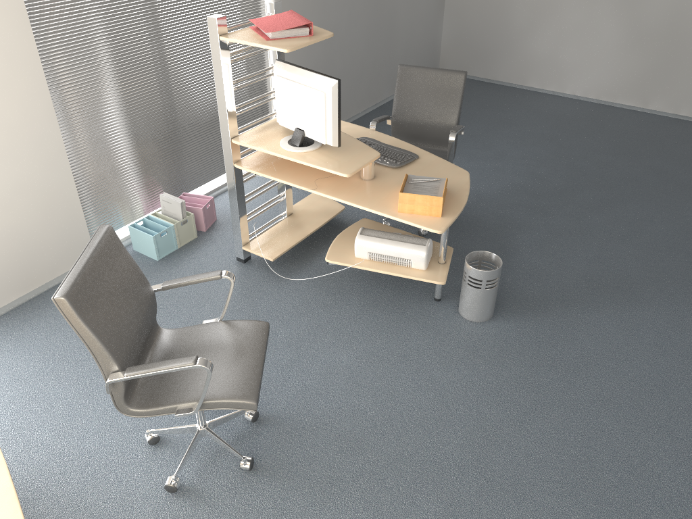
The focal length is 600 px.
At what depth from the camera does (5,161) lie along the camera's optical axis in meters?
3.33

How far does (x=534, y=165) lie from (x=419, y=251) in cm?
241

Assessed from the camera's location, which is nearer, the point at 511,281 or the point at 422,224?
the point at 422,224

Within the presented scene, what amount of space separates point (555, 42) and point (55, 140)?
534 centimetres

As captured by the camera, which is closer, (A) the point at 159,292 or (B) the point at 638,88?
(A) the point at 159,292

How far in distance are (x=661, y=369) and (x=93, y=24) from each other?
3.78m

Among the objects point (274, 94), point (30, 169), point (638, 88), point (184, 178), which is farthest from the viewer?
point (638, 88)

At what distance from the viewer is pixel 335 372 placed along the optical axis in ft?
10.4

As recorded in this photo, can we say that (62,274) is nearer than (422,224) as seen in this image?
No

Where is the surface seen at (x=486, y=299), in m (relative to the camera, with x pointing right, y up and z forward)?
(0.81, -0.23, 3.43)

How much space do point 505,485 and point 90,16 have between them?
3403 millimetres

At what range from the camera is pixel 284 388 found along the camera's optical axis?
308 centimetres

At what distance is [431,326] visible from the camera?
349 cm

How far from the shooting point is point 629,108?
6466 mm

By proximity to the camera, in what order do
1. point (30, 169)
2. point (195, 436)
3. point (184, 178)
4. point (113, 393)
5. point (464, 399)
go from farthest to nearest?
point (184, 178) > point (30, 169) > point (464, 399) > point (195, 436) > point (113, 393)

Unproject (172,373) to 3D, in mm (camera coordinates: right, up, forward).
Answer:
(-713, -468, 2466)

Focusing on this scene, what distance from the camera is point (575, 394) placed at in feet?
10.0

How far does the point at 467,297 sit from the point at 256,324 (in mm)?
1364

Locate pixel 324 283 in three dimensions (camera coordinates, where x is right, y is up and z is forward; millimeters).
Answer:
(-136, -154, 3839)

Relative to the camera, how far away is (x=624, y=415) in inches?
116

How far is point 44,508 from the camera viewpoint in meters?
2.52

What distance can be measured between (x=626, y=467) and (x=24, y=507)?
2620 mm

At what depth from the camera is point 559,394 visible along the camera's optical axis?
3.05 m
